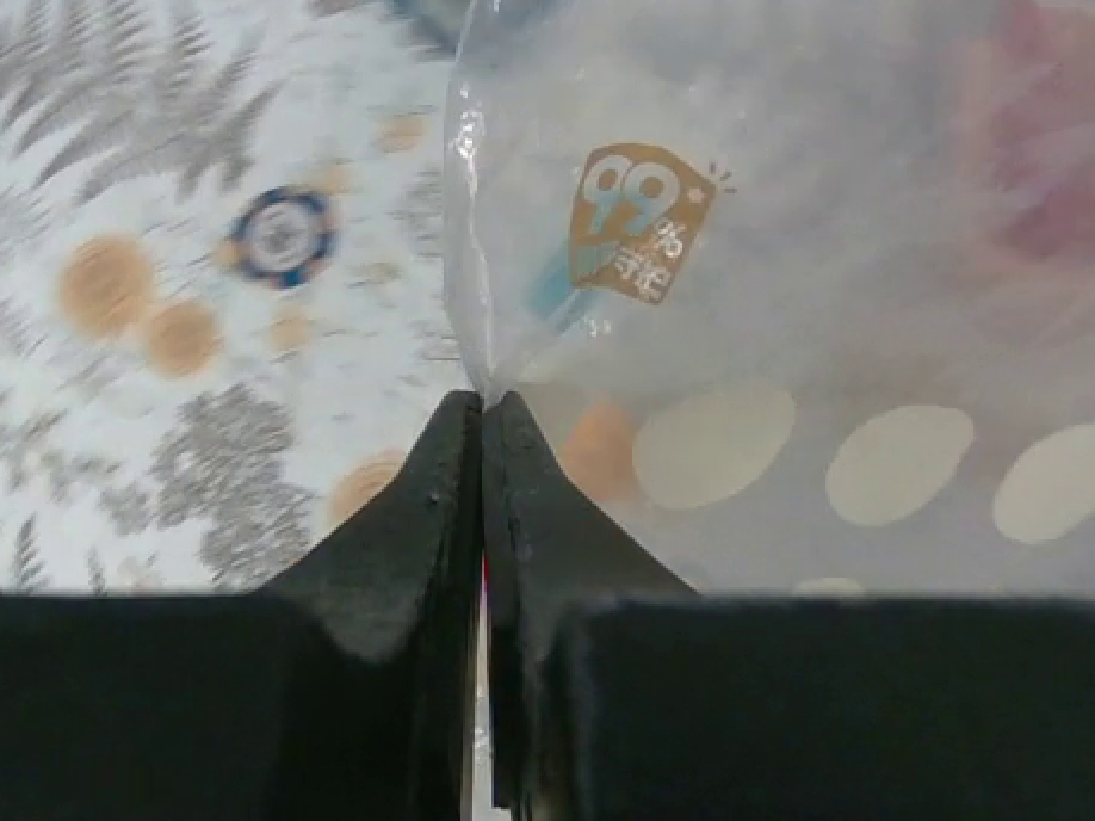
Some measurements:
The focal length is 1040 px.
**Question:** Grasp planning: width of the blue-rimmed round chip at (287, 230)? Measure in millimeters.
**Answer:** approx. 41 millimeters

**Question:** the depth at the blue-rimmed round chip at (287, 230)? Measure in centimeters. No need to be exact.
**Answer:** approx. 39 centimeters

